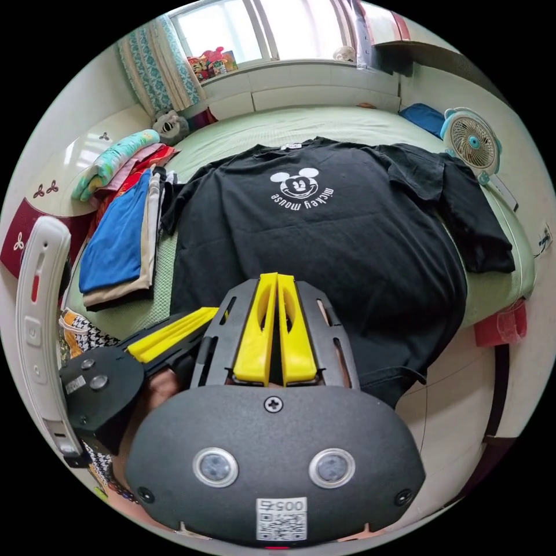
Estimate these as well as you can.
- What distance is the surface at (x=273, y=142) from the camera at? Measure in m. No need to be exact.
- Approximately 0.42 m.
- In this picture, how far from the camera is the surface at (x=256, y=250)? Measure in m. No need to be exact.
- Maybe 0.25 m.
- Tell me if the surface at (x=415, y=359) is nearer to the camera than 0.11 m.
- No.
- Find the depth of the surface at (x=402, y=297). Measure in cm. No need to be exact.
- 18 cm from the camera.
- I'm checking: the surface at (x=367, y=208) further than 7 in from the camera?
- Yes.
